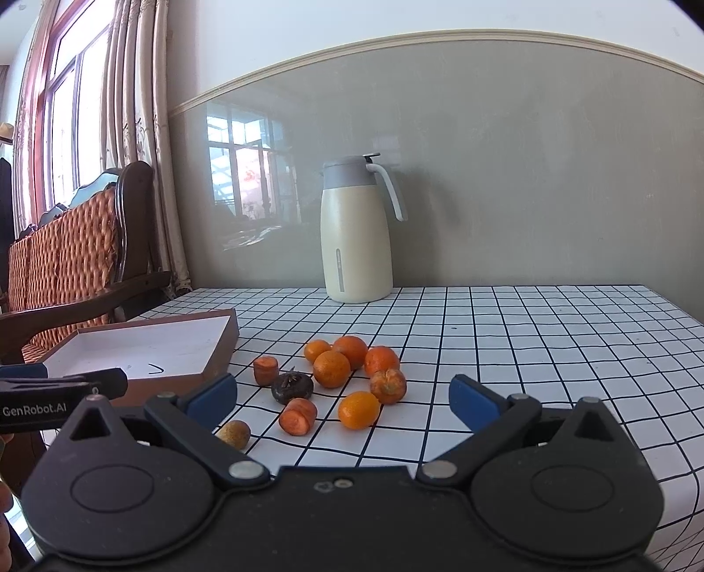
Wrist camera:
Give me the difference in range between the spot at pixel <534, 224> and the fruits at pixel <343, 379>, the first being farther. In centimetres, please. Round it.
Answer: 25
Nearer to camera: the spot at pixel <419, 93>, or the spot at pixel <95, 386>?
Answer: spot at pixel <95, 386>
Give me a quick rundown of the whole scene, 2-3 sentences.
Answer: A black gripper with blue pads faces a table covered in a white cloth with a black grid, with a loose group of orange, reddish and dark produce in the middle. A tall cream jug with a grey top stands at the back near a shiny grey wall, and a shallow box sits on the left. Further left there's a tufted brown wooden-framed seat by a curtained window.
depth of the spot at pixel <297, 184>
In centimetres, please. Round it.
Answer: 73
What's the camera depth reading for the spot at pixel <532, 350>? In centimetres, please. Round it.
Answer: 36
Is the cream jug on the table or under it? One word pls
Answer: On
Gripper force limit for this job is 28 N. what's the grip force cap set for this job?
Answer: The gripper force limit is 28 N.
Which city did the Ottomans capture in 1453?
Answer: Constantinople
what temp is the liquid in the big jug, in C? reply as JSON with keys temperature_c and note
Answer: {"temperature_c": null, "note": "can't tell from a photo"}
